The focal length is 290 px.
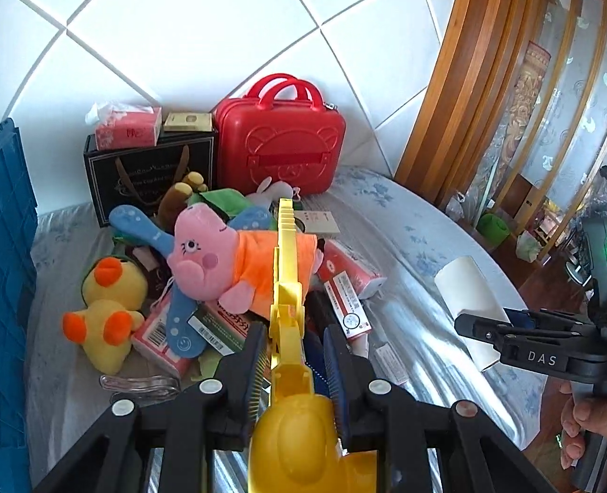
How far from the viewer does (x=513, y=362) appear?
0.464 feet

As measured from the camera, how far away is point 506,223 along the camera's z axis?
1.462 meters

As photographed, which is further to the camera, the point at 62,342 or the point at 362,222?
the point at 362,222

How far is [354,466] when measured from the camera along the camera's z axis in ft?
0.233

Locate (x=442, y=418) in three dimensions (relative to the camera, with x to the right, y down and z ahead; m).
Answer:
(0.042, 0.050, 0.068)

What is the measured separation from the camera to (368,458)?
7.2 centimetres

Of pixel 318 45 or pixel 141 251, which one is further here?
pixel 318 45

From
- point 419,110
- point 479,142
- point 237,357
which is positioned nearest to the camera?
point 237,357

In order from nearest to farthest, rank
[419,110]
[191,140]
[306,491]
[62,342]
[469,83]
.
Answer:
1. [306,491]
2. [62,342]
3. [191,140]
4. [469,83]
5. [419,110]

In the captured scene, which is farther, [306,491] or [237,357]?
[237,357]

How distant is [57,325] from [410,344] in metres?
0.610

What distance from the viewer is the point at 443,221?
2.752ft

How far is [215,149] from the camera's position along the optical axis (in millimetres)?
568

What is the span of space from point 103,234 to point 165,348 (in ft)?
1.113

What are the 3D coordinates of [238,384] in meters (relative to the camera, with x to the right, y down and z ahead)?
(-0.020, 0.042, 0.081)

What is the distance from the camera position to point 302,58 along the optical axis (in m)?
0.631

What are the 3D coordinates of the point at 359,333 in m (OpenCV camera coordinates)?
(0.083, 0.128, 0.412)

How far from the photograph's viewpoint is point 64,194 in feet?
1.716

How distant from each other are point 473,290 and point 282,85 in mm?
513

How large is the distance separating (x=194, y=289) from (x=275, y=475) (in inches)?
10.94

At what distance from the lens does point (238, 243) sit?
0.337m

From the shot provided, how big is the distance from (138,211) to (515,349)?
49.9 cm

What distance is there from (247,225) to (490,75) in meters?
1.044
